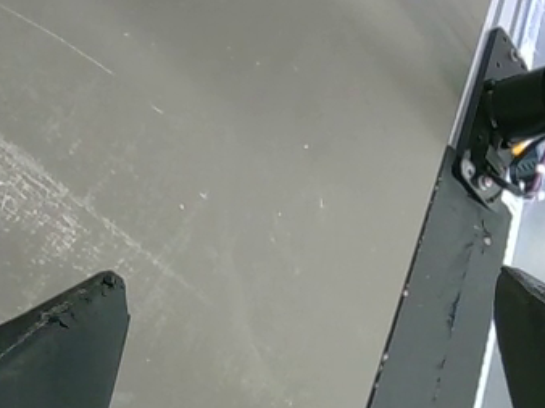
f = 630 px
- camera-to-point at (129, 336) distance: 0.31 m
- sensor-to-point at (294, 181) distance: 0.41 m
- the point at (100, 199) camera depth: 0.31 m
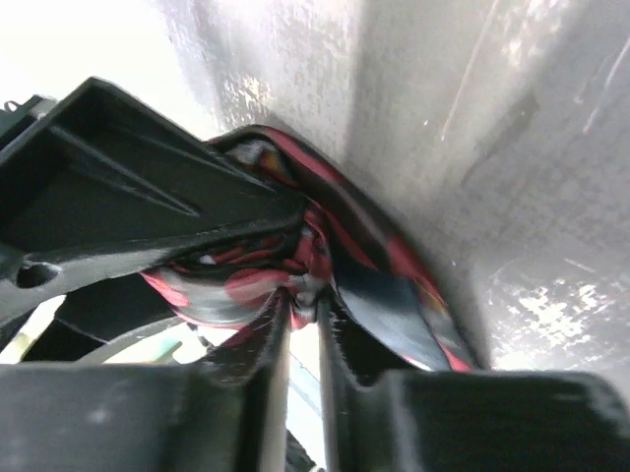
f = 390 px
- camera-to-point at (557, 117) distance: 0.06 m
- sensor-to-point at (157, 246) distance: 0.11 m
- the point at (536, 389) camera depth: 0.03 m
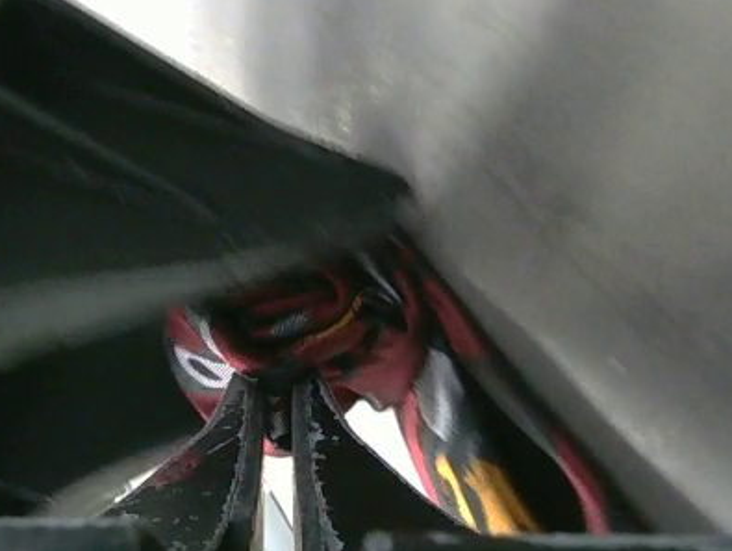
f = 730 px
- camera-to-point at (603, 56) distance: 0.09 m
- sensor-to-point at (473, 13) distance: 0.10 m
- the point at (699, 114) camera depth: 0.08 m
